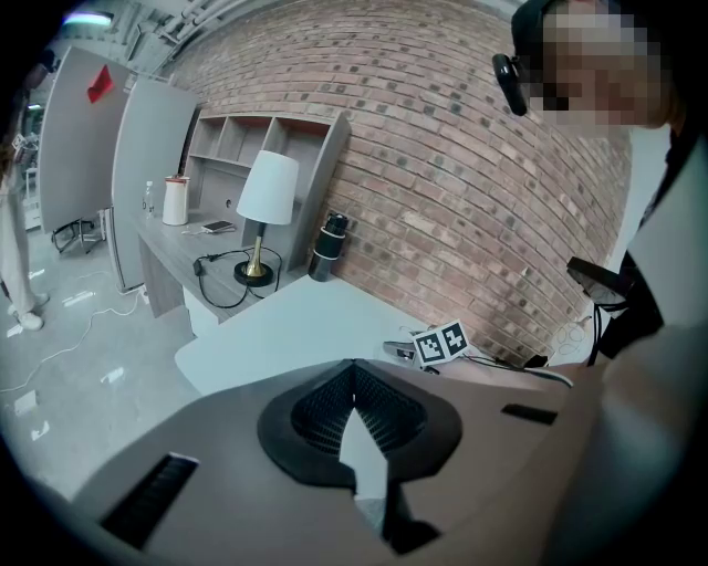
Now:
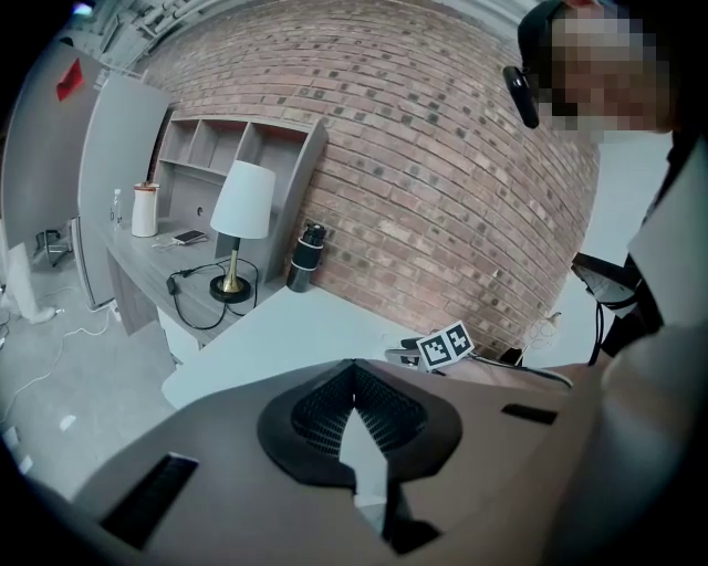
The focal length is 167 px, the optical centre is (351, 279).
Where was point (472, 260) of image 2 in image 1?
[500, 256]
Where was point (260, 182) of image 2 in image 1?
[283, 172]
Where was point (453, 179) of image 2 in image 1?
[479, 170]
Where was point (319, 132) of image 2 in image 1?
[341, 124]
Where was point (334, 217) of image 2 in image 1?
[357, 208]
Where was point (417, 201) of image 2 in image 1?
[442, 192]
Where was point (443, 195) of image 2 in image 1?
[469, 185]
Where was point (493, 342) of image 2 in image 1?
[519, 347]
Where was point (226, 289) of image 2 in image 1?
[249, 273]
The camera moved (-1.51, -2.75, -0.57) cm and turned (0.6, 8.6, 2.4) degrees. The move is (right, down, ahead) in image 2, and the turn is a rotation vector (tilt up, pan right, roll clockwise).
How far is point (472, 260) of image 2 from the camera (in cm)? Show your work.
Match in image 1: (500, 256)
Lens distortion: too large to triangulate
Depth by eye ≈ 59.0 cm
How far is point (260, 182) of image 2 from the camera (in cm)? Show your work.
Match in image 1: (283, 172)
Lens distortion: too large to triangulate
Depth by eye ≈ 34.1 cm
